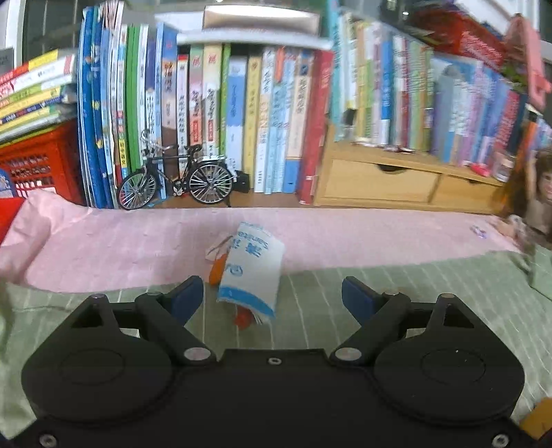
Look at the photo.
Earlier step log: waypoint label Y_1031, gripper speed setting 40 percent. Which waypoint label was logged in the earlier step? Y_1031
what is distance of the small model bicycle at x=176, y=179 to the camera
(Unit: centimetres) 35.6
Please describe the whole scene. A surface covered with pink and grey-green cloth has a small light-coloured packet on it, and two black gripper fingers are at the bottom of the view. Behind it stand many upright books, a small black bicycle model, and a wooden unit with drawers. A red basket with a stack of books is on the left.
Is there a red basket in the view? Yes, there is a red basket at the left side.
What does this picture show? A black two-fingered gripper reaches over a cloth-covered surface toward a small white-and-blue packet, with rows of books behind it.
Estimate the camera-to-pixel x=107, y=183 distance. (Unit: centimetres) 31.6
